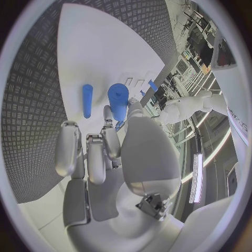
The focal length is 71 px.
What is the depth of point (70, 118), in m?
0.105
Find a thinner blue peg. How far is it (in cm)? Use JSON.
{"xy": [87, 99], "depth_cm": 8.8}
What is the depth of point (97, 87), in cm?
10.8
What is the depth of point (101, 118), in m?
0.202
